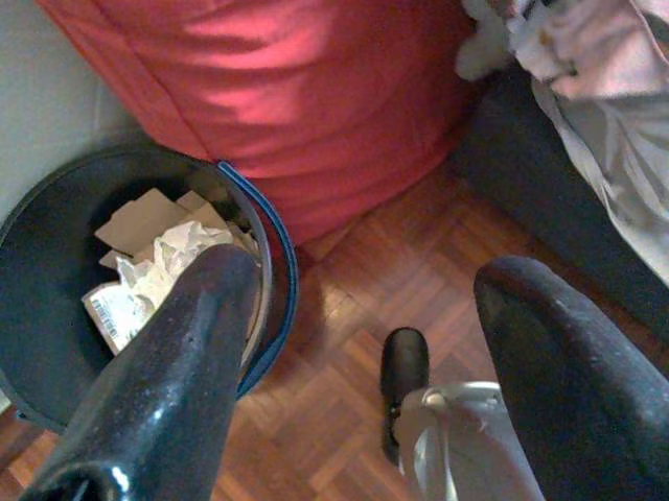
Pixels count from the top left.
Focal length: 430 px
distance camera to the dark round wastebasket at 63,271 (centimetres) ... 51
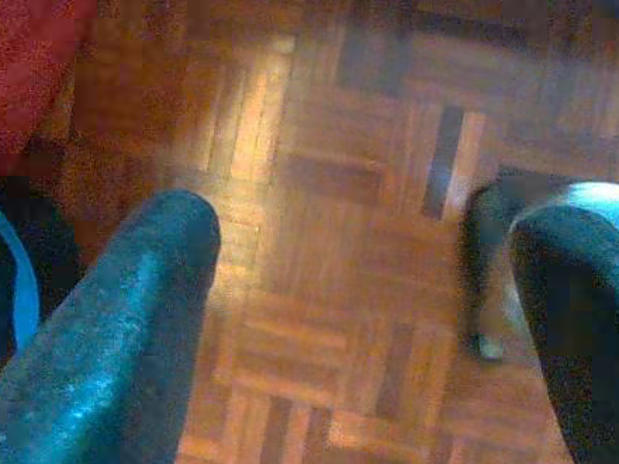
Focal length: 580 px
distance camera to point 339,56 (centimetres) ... 61
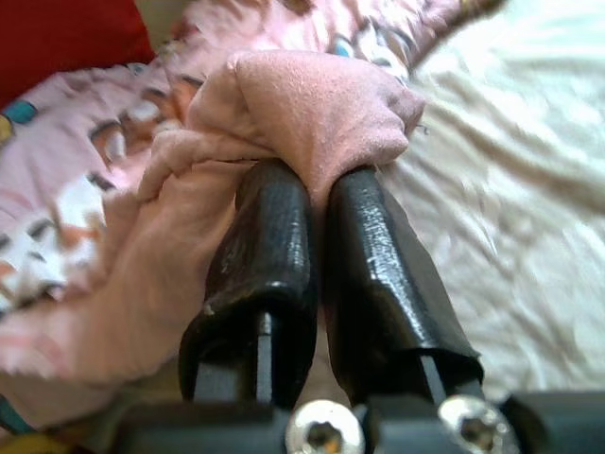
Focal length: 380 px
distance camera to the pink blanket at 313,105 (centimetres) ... 8
